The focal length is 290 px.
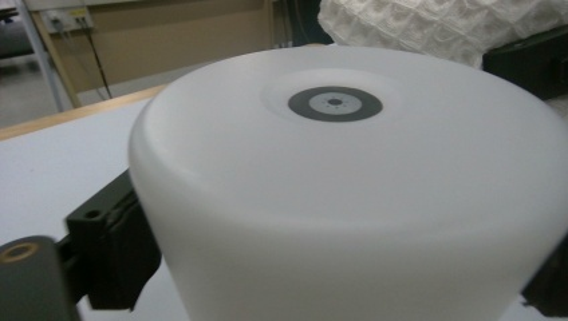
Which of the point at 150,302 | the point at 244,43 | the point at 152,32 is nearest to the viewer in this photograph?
the point at 150,302

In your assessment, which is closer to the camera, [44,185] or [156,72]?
[44,185]

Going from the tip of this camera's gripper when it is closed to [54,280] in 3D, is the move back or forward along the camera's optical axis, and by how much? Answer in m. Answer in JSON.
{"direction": "back", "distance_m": 0.056}

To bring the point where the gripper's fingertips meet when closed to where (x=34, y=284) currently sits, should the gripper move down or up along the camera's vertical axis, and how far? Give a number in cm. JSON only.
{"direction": "down", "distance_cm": 2.1}

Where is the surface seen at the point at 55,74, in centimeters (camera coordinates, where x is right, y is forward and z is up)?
(-102.1, 128.9, 38.8)

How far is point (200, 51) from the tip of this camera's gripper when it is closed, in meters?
1.663

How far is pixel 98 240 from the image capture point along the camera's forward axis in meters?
0.068

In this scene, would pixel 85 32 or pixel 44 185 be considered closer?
pixel 44 185

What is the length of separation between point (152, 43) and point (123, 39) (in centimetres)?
12.6

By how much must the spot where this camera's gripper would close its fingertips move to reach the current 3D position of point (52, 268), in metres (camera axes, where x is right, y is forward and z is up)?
(-0.057, -0.053, -0.020)

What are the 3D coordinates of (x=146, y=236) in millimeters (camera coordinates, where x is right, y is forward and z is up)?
(-37, 78, -20)

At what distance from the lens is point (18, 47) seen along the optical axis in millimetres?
2583

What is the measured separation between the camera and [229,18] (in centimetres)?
160.9

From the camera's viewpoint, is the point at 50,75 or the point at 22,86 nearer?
the point at 50,75

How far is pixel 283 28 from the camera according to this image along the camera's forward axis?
1835mm

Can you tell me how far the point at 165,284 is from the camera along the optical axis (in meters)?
0.161

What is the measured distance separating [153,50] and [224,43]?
0.392 meters

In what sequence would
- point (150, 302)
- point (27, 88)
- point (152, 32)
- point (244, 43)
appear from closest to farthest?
point (150, 302)
point (152, 32)
point (244, 43)
point (27, 88)

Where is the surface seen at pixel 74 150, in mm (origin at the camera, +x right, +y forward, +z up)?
(-201, 277, 10)

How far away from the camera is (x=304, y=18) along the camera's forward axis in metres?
1.308

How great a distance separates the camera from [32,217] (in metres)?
0.205

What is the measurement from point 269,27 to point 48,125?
5.393 ft

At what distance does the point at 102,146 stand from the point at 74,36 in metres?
1.313

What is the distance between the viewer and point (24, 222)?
20.1 centimetres

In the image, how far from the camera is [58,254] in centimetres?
6.3

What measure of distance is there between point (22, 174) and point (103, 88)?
1.362 metres

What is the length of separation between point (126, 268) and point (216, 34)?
172.7 cm
